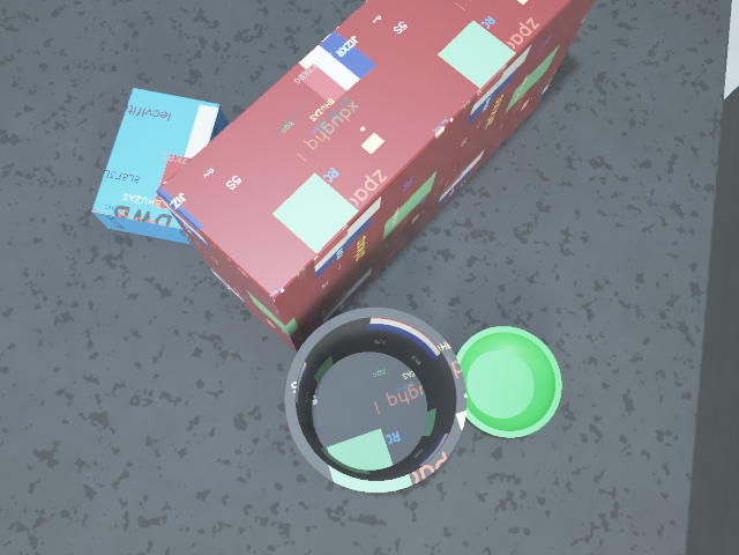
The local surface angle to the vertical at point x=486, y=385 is 90°.
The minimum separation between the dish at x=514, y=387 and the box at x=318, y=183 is 6.6 cm.
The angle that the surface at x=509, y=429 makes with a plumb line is 27°.
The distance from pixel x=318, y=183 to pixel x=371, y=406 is 15.5 cm.
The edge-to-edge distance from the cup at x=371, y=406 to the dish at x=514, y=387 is 0.9 cm.
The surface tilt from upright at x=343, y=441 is 90°.
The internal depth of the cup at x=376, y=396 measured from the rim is 7.9 cm.
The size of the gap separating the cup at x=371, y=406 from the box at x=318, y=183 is 1.0 cm.
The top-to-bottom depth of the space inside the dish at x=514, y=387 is 1.5 cm.
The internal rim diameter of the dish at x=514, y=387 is 5.5 cm.
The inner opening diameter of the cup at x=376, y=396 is 7.2 cm.
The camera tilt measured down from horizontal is 74°.
